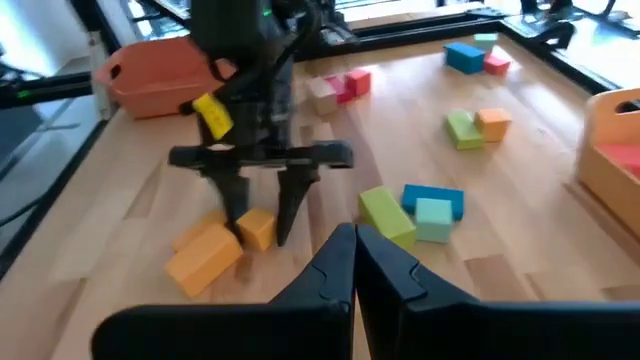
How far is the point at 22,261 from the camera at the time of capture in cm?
33.3

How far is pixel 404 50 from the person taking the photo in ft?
1.993

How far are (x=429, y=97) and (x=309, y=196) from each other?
253mm

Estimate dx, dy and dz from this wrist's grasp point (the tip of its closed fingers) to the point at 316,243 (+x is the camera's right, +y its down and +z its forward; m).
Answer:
(-0.020, 0.042, 0.206)

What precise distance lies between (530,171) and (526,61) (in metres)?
0.279

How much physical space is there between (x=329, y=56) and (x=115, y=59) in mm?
364

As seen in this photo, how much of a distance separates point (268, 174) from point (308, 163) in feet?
0.414

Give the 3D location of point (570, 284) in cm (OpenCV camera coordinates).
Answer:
(19.7, 8.3, 26.0)

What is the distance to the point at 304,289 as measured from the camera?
0.063 m

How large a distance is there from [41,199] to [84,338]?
22.9 cm

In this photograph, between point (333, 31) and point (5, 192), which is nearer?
point (5, 192)

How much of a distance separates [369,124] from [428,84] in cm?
14.0

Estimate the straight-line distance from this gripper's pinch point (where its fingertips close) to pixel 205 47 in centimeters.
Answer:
19.2

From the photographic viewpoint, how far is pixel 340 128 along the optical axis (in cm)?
44.8

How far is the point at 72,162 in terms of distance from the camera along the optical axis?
452mm

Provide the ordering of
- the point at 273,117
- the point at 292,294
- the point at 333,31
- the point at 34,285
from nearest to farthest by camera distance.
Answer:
the point at 292,294 < the point at 273,117 < the point at 34,285 < the point at 333,31

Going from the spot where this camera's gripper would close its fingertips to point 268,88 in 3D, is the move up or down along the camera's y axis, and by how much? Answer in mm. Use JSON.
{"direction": "up", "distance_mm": 93}

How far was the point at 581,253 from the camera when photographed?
27.8cm

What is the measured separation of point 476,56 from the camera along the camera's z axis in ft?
1.641

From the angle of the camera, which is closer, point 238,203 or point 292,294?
point 292,294

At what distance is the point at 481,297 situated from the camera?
0.852 feet

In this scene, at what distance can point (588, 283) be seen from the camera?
25.9cm

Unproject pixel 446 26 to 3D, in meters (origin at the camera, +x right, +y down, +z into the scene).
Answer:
(0.233, -0.299, 0.627)

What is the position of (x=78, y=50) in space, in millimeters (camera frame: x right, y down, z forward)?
(-2207, -1162, 2869)

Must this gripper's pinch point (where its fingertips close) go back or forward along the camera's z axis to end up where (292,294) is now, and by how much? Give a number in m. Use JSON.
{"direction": "back", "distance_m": 0.048}

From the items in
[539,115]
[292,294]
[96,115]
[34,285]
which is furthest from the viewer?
[96,115]

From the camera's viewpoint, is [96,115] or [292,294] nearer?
[292,294]
